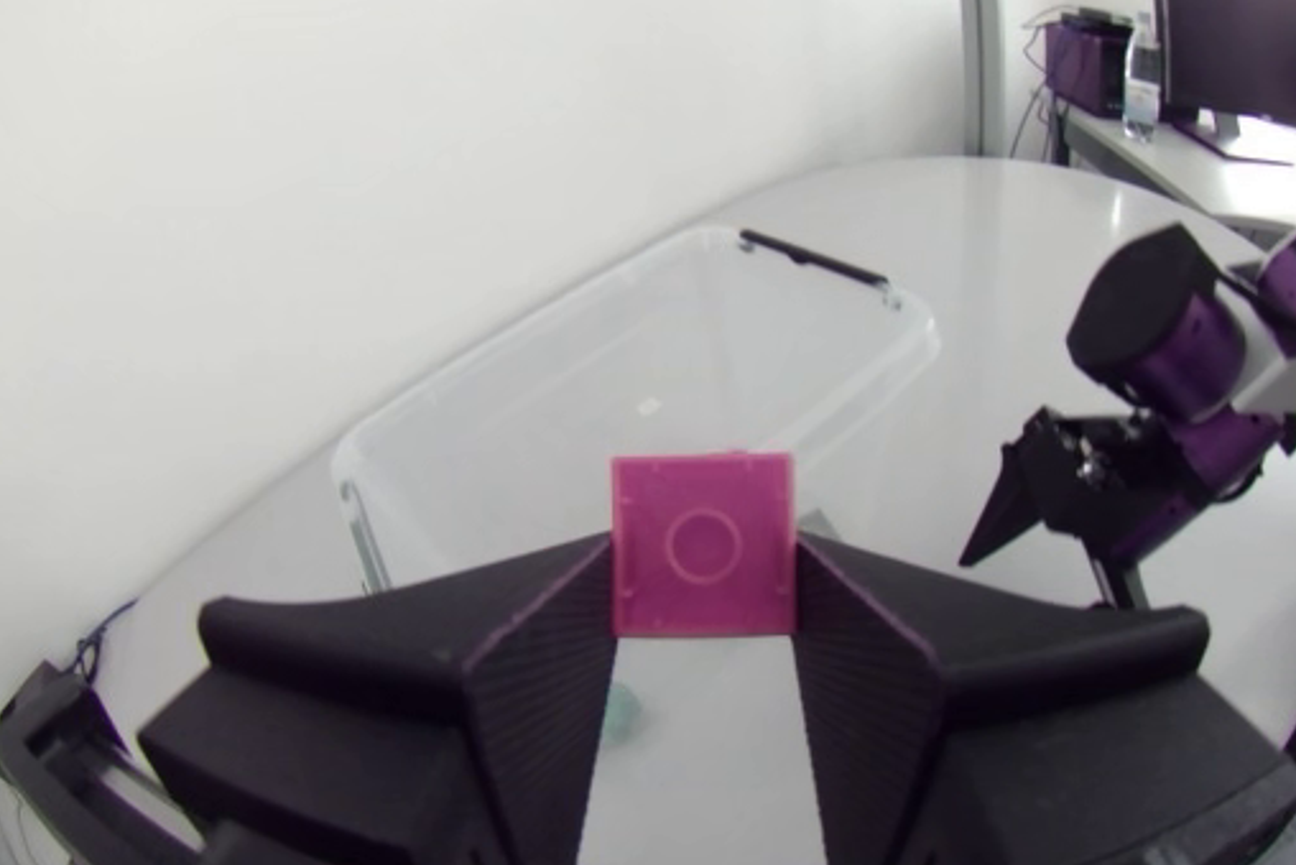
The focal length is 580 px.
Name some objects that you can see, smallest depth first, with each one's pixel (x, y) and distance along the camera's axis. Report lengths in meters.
teal round object: [623, 713], 0.309 m
clear plastic container: [707, 338], 0.400 m
clear plastic bottle: [1144, 62], 0.752 m

